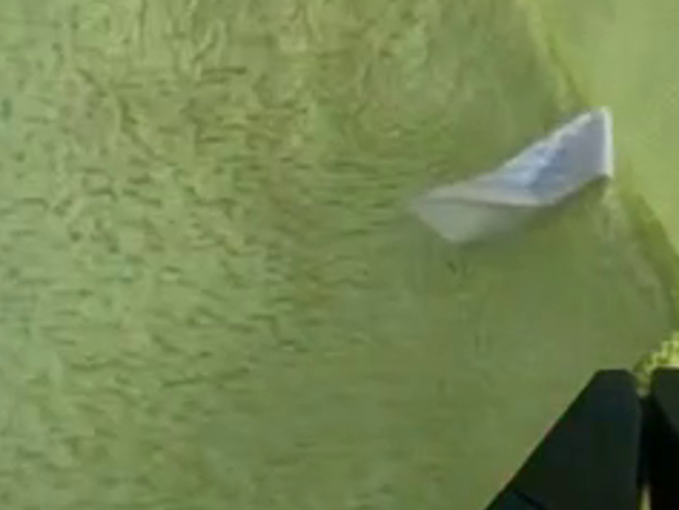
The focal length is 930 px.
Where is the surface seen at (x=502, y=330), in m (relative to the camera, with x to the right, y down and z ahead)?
(0.029, 0.013, 0.163)

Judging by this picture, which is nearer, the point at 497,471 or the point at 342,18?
the point at 497,471

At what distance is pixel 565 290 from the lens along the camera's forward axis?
6.49 inches

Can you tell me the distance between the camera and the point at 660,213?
6.79 inches

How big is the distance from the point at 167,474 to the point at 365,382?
34 mm

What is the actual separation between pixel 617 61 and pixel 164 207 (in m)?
0.093

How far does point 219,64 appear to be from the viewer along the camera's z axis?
18.4 cm

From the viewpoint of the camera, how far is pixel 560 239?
0.554 ft

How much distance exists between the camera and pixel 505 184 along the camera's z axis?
6.82 inches

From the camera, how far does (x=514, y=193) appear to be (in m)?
0.173

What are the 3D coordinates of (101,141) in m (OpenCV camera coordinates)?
(-0.041, -0.020, 0.179)

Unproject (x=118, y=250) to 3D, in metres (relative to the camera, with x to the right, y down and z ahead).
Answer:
(-0.036, -0.001, 0.172)

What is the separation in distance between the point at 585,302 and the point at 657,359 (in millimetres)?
16

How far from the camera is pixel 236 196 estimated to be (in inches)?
6.89

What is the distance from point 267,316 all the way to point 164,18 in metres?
0.063

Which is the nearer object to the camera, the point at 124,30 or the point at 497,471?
the point at 497,471

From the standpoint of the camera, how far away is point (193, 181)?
0.578 ft

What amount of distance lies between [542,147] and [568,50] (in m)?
0.024

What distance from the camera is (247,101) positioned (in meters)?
0.182

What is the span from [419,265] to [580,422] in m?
0.084
